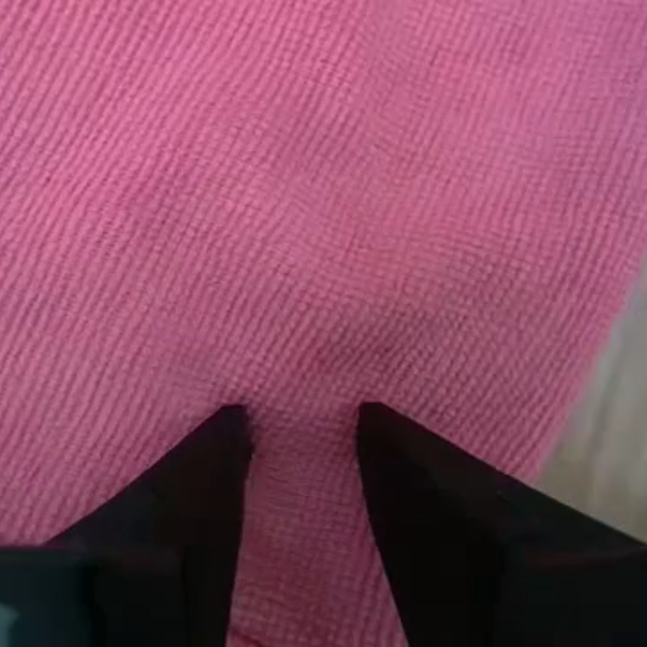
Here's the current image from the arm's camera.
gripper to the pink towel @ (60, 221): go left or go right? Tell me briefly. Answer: The pink towel? left.
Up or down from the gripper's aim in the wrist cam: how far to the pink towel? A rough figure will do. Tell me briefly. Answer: 0.04 m up relative to the gripper axis.
